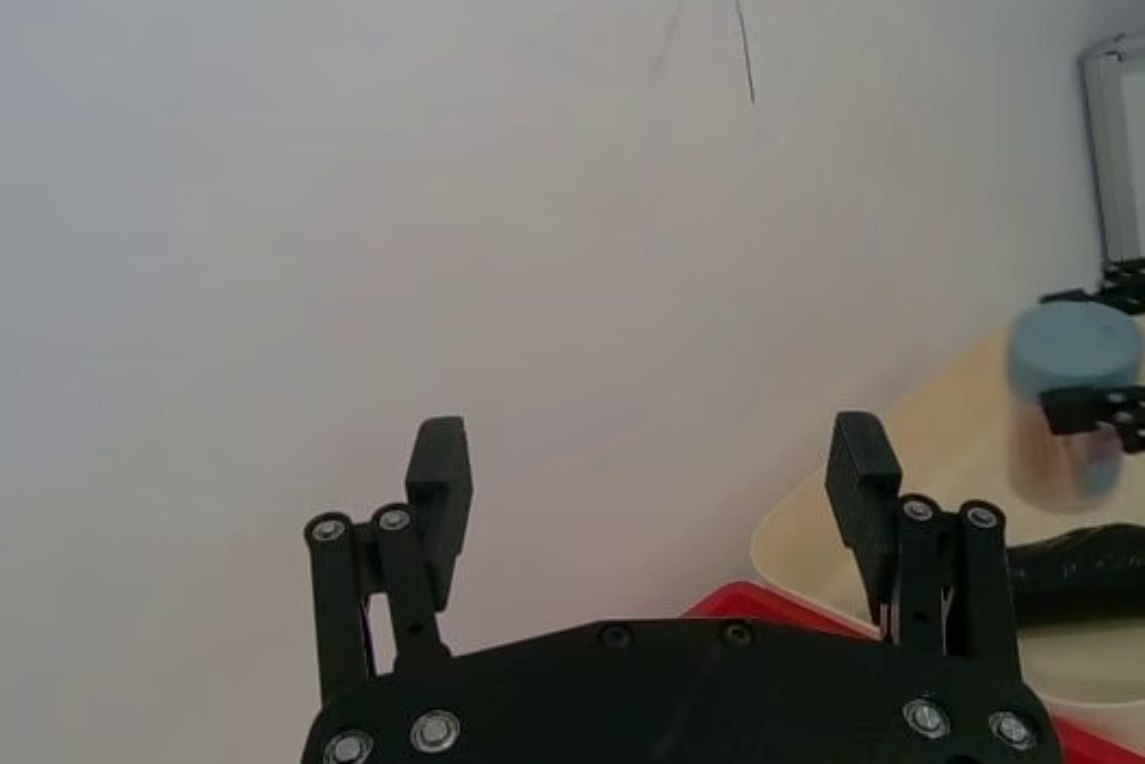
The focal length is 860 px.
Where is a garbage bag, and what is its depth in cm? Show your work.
Position in the image: (1087, 571)
Edges: (1090, 528), (1099, 621)
Size in pixels = √((1099 − 1090)² + (621 − 528)²) = 93 px
Physical size ≈ 5.0 cm
Distance from the camera = focal length × physical size ÷ size in pixels = 860 × 5.0 ÷ 93 = 46.2 cm
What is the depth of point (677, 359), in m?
0.549
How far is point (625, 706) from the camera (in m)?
0.104
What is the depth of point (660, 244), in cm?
53.1
